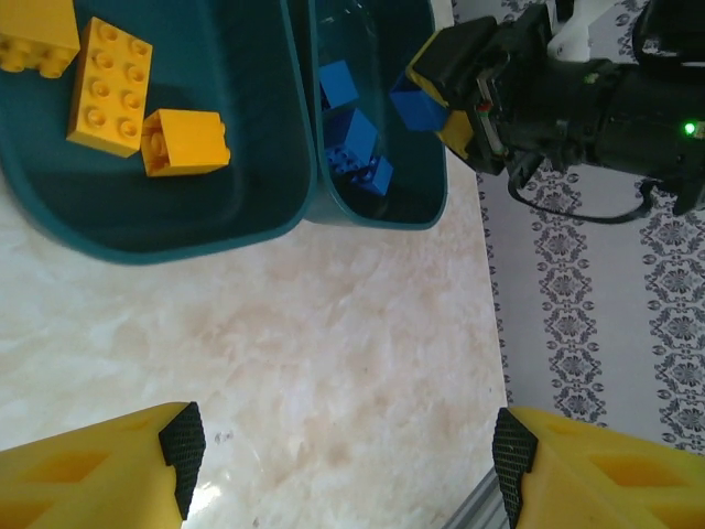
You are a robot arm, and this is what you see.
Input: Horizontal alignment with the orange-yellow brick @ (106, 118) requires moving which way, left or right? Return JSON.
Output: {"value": "left"}
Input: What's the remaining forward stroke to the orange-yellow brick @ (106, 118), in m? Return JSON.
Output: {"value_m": 0.166}
